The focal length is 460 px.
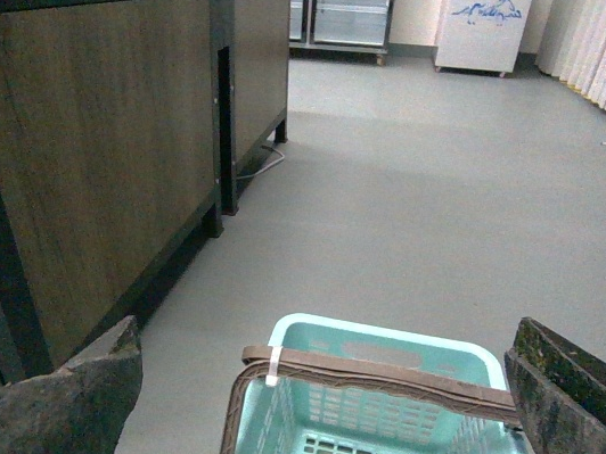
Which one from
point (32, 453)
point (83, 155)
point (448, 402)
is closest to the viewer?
point (32, 453)

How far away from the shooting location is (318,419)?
2.114 feet

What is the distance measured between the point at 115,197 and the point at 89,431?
0.635m

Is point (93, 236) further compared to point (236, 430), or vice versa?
point (93, 236)

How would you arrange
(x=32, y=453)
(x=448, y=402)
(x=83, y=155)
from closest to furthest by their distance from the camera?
(x=32, y=453), (x=448, y=402), (x=83, y=155)

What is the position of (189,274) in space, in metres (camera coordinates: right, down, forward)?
(-0.248, 0.105, 0.985)

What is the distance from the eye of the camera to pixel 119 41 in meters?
0.618

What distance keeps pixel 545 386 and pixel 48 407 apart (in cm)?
8.8

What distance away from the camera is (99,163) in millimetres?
608

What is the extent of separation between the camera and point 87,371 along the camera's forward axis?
7.7cm

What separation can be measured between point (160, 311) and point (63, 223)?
370 millimetres

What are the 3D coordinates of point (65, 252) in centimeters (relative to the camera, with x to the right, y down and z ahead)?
(-29.8, 3.1, 55.5)

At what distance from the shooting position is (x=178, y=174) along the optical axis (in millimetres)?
874

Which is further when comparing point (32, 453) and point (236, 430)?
point (236, 430)

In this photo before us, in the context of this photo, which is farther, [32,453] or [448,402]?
[448,402]

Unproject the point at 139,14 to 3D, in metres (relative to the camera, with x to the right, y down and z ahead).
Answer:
(-0.241, -0.313, 0.662)

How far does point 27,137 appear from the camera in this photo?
1.542ft

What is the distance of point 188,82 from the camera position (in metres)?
0.862

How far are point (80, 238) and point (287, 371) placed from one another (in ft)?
1.139

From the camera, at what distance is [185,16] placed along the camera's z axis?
31.84 inches

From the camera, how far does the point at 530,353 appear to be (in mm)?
93

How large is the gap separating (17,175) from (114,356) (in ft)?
1.537

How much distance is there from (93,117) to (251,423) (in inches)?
16.89
